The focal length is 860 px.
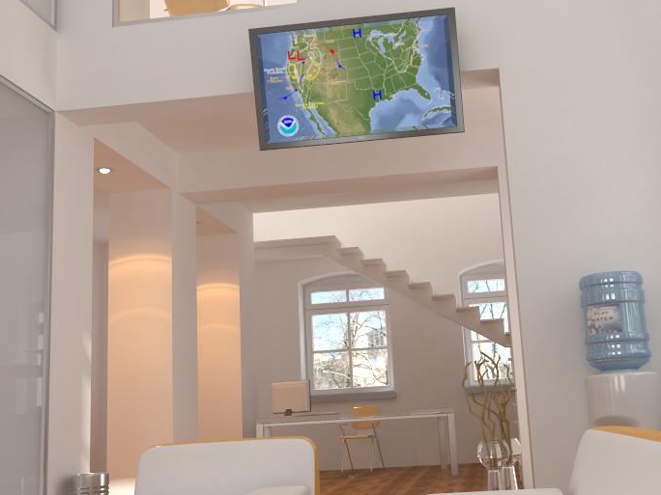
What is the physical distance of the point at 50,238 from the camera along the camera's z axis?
19.9 ft

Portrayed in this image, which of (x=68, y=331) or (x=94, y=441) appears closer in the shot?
(x=68, y=331)

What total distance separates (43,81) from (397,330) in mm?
6911

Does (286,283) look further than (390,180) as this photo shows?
Yes

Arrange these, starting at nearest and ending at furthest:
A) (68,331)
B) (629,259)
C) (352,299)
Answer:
(629,259), (68,331), (352,299)

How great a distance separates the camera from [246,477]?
4.37 metres

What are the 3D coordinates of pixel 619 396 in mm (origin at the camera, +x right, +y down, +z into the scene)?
(1637, 843, 4761)

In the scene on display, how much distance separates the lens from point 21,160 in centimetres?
579

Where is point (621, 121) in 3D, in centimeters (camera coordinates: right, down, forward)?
(191, -83, 549)

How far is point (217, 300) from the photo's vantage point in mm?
10480

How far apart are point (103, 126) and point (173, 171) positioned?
154 cm

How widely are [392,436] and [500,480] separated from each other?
6530mm

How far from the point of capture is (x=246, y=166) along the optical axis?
336 inches

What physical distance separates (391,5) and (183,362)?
13.6ft

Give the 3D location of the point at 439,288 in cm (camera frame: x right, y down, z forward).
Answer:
(152, 58, 1193)

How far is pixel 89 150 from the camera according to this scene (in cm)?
674

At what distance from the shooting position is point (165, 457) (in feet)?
14.6

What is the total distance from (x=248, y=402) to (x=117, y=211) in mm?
3187

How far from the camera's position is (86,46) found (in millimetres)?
6308

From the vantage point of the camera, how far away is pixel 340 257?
38.0 ft

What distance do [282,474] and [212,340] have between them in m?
6.17

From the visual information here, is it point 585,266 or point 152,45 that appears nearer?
point 585,266

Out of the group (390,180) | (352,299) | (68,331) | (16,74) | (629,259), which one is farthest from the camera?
(352,299)
